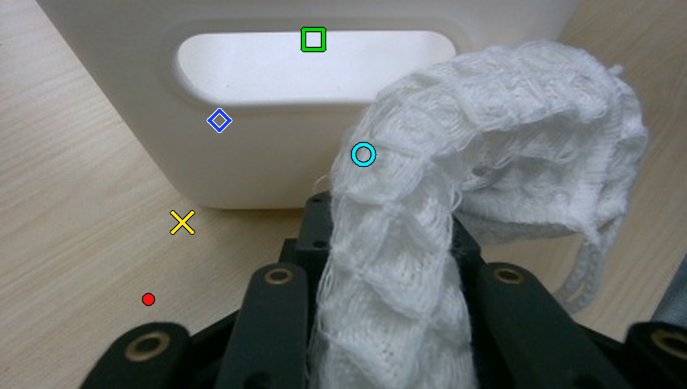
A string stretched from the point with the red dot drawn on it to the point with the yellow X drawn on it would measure 4 cm.
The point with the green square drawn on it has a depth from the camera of 27 cm.
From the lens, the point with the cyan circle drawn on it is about 8 cm away.
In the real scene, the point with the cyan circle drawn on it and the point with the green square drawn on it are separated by 22 cm, point to point.
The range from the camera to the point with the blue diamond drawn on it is 13 cm.
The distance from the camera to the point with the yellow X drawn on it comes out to 19 cm.
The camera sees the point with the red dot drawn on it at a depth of 17 cm.
